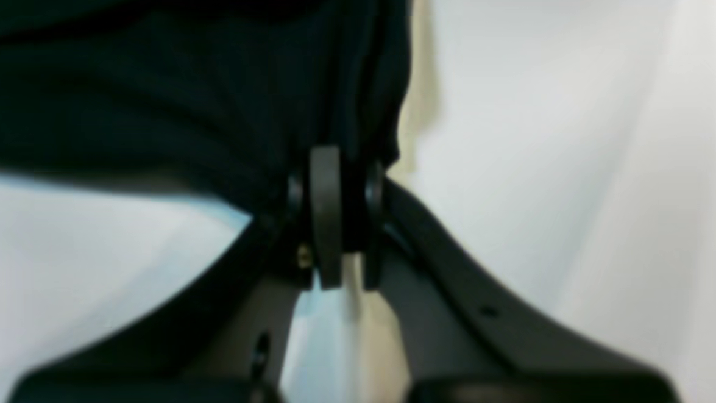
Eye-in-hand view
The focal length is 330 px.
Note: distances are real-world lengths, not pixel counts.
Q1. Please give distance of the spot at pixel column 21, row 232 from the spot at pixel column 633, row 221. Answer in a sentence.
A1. The straight-line distance between the spot at pixel column 21, row 232 and the spot at pixel column 633, row 221 is 0.242 metres.

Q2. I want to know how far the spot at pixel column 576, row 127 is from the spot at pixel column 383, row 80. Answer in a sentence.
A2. Going straight from the spot at pixel column 576, row 127 to the spot at pixel column 383, row 80 covers 0.089 metres.

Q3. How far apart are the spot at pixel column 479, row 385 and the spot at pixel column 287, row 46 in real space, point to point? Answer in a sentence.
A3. A string stretched from the spot at pixel column 479, row 385 to the spot at pixel column 287, row 46 would measure 0.121 metres.

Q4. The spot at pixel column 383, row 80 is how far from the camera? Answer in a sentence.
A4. Along the camera's viewing axis, the spot at pixel column 383, row 80 is 0.121 metres out.

